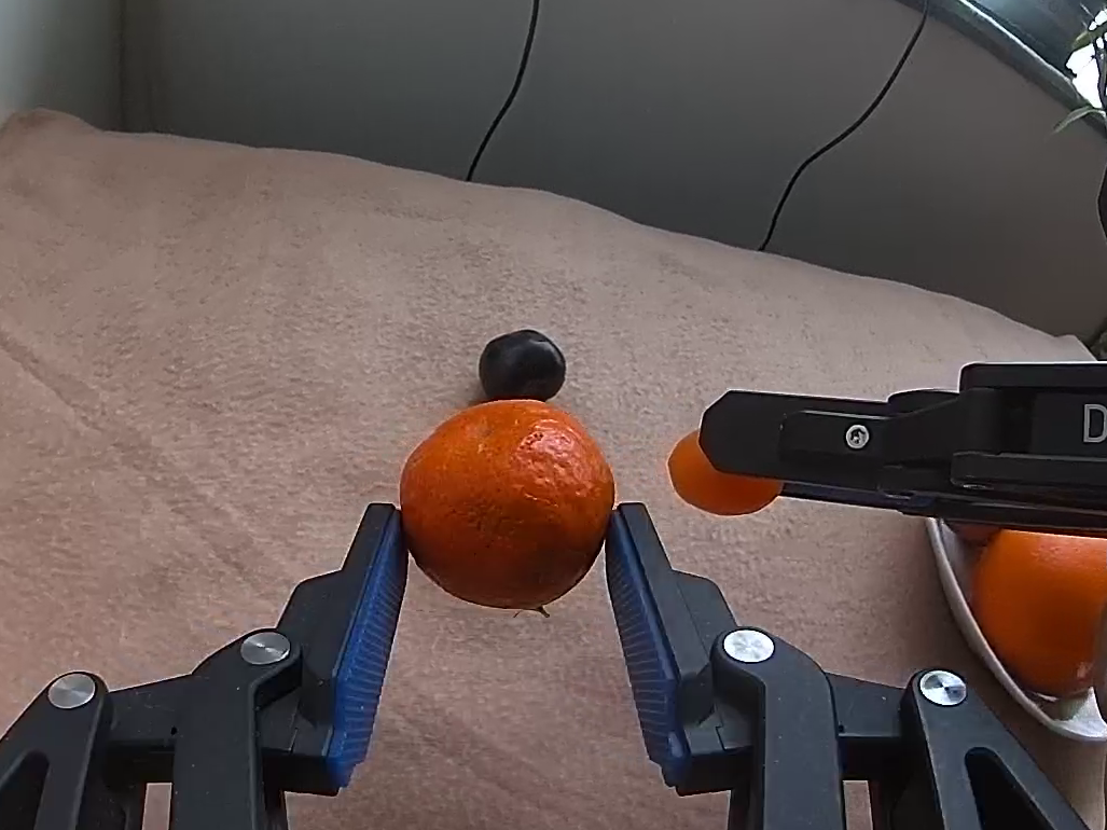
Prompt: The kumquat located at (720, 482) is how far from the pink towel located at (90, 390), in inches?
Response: Approximately 7 inches

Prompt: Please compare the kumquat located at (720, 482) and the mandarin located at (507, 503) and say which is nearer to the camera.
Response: The mandarin

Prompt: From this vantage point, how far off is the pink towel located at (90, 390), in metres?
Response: Approximately 0.18 metres

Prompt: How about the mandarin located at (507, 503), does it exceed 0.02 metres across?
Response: Yep

